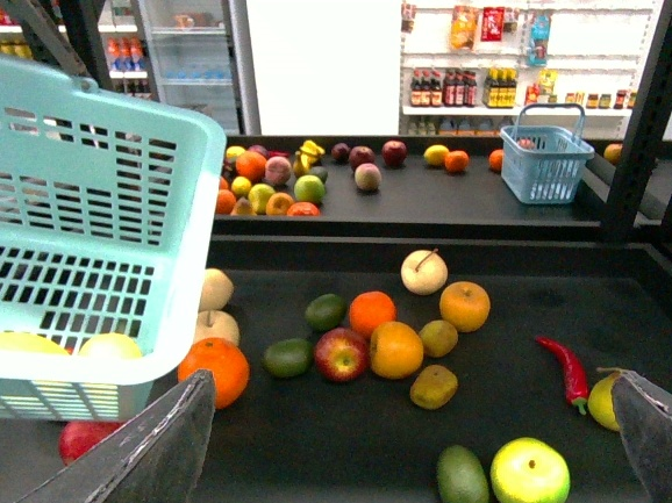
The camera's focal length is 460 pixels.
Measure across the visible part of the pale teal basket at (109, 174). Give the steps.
Actual size ~ 30.2 cm
Opposite edges: (113, 93), (113, 419)
Apparent size = 419 - 93 = 326 px
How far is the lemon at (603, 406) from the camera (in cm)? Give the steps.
Actual size ~ 6.2 cm
Opposite edges: (603, 379), (603, 425)
Apparent size = 425 - 379 = 46 px
Distance = focal length * actual size / apparent size = 460 * 6.2 / 46 = 62.0 cm
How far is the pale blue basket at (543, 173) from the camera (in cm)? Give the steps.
Actual size ~ 26.3 cm
Opposite edges: (504, 153), (593, 153)
Apparent size = 593 - 504 = 89 px
Distance = focal length * actual size / apparent size = 460 * 26.3 / 89 = 135.9 cm
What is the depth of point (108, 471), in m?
0.068
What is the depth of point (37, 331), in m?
0.469
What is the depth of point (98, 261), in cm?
54.1
